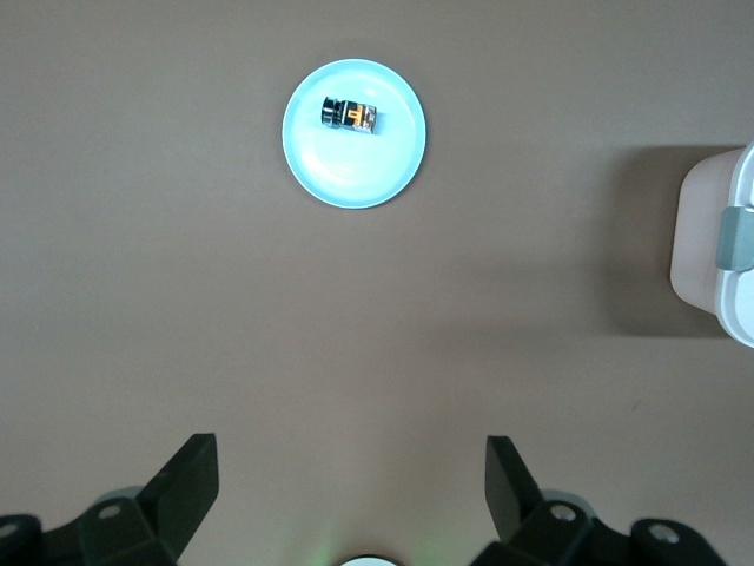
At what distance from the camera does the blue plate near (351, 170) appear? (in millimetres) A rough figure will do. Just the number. 605
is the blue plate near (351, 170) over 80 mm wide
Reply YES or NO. YES
